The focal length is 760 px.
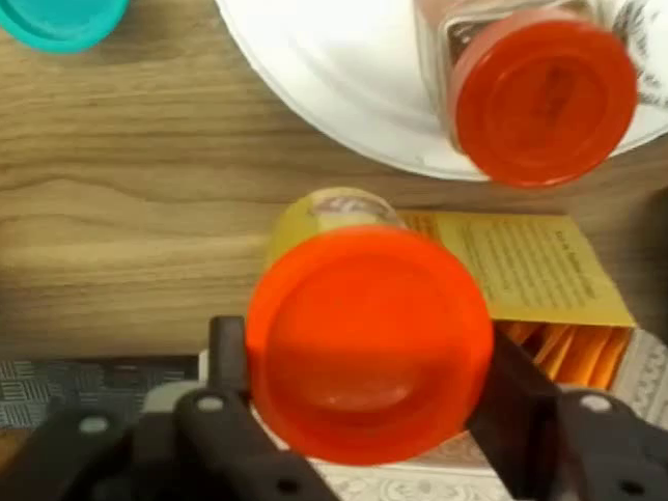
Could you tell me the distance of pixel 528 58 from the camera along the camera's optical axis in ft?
0.643

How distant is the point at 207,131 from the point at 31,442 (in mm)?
223

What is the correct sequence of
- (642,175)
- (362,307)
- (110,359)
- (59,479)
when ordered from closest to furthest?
(59,479) < (362,307) < (642,175) < (110,359)

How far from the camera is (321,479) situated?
0.321 feet

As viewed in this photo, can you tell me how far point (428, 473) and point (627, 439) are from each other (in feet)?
0.588

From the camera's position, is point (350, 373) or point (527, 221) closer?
point (350, 373)

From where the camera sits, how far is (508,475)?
5.71 inches

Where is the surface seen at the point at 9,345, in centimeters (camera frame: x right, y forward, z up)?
(-16.6, 37.0, -4.9)

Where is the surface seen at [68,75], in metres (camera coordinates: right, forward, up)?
(-0.109, 0.303, 0.073)

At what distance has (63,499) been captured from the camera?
95 millimetres

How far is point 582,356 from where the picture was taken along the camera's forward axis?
10.63 inches

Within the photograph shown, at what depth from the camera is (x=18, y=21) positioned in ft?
0.790

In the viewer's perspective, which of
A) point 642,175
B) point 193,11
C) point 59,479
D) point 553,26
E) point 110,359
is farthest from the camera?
point 110,359

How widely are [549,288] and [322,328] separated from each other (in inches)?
6.13

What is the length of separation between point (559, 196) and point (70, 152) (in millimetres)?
208

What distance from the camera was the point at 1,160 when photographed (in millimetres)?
320

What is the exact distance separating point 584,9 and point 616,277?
0.170 metres

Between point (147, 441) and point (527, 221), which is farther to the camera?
point (527, 221)

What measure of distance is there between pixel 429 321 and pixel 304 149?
181mm

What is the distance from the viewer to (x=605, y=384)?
0.269 meters

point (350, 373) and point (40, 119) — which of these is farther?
point (40, 119)

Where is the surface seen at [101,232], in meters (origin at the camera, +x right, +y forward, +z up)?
(-0.107, 0.338, 0.008)

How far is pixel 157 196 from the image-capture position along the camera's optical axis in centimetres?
33.0
